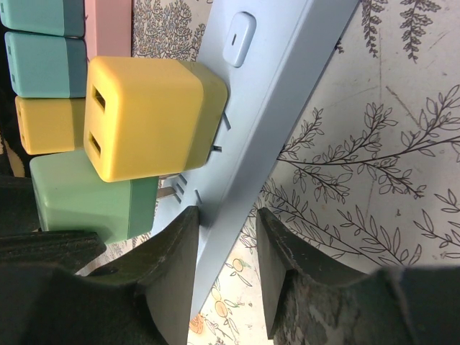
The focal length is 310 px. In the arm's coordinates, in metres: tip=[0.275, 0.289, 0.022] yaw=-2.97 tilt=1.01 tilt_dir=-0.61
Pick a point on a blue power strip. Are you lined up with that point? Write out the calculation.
Blue power strip: pixel (282, 87)
Where the gripper would land if it went straight down: (228, 214)
Error right in the image ≈ 0.035 m
Error up in the image ≈ 0.057 m
Image right, in the arm's axes = (cos(yaw), sin(yaw)) = (cos(-2.97), sin(-2.97)) = (-0.985, -0.171)
Image up, in the arm's axes = (-sin(yaw), cos(yaw)) = (0.171, -0.985)
Move = error right * image right + error up * image up = 0.035 * (-0.985, -0.171) + 0.057 * (0.171, -0.985) = (-0.025, -0.062) m
New position = tip + move = (0.275, 0.289) + (-0.025, -0.062) = (0.250, 0.227) m
Length of the move = sqrt((-0.025)^2 + (-0.062)^2) = 0.067 m
Lined up (within 0.02 m)? 0.067 >= 0.02, so no
